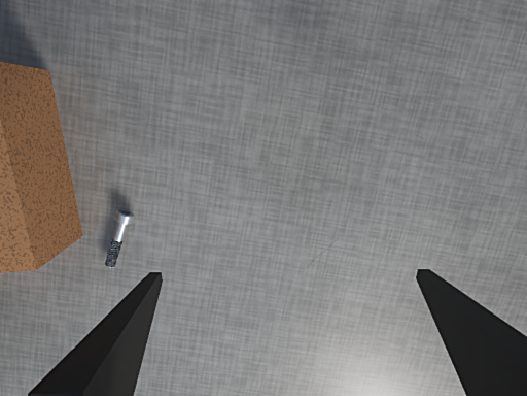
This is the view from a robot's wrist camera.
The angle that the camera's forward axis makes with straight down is 14°.
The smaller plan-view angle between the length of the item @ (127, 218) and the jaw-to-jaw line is 69°.
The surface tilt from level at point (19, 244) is 0°.
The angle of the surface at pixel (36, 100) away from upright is 0°.
